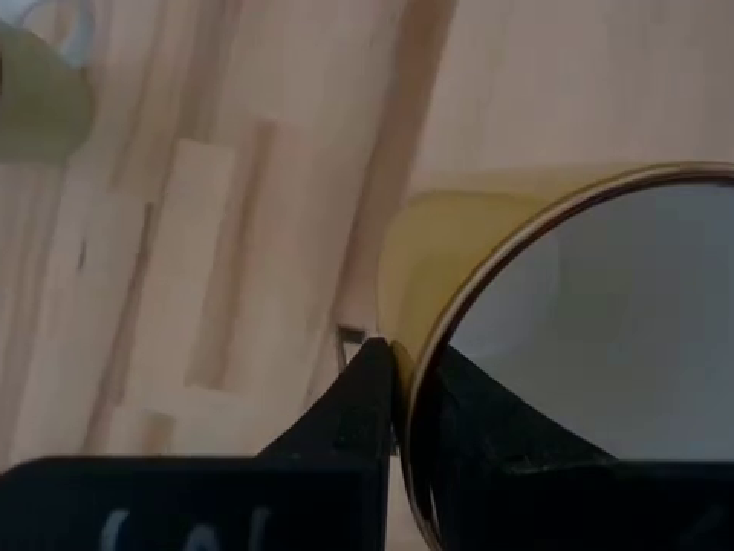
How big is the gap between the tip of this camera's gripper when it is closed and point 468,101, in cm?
15.8

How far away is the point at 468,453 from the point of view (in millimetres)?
70

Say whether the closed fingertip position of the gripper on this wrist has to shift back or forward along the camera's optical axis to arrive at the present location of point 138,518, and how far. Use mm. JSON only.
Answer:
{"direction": "back", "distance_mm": 75}

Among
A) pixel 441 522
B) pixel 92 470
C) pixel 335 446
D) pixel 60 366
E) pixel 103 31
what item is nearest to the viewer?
pixel 92 470

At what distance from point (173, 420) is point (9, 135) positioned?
0.225 metres

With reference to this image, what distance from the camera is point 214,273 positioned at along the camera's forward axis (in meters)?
0.366

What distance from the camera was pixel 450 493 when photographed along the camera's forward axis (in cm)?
8.0

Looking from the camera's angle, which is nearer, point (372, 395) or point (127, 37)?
point (372, 395)

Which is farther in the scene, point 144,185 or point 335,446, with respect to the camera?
point 144,185

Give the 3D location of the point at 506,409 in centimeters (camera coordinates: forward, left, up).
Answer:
(7.3, -2.1, -2.0)

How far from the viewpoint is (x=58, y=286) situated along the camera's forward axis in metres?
0.358

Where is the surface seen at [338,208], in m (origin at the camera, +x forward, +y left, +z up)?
(0.366, 0.021, 0.049)

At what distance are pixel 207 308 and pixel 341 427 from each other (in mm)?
324

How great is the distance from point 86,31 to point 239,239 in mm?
172

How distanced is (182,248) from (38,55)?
144mm

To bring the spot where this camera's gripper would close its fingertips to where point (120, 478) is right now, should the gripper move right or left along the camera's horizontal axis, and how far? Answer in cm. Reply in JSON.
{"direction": "left", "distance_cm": 2.7}

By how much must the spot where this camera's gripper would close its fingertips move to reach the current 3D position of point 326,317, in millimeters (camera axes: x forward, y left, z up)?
(269, 41, -12)

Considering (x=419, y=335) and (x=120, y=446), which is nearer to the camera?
(x=419, y=335)

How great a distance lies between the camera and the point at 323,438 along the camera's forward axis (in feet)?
0.210

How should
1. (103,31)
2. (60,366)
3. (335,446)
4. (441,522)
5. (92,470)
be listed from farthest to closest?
1. (60,366)
2. (103,31)
3. (441,522)
4. (335,446)
5. (92,470)

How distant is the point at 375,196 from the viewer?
0.367 m

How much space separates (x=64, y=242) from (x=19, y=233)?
0.104ft

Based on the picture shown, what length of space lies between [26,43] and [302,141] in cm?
16.7

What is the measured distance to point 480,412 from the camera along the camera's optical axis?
72 millimetres

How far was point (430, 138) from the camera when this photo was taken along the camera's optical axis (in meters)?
0.226

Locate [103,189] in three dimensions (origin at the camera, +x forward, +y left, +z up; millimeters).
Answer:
(351, 187, 61)

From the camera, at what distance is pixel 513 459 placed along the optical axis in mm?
59
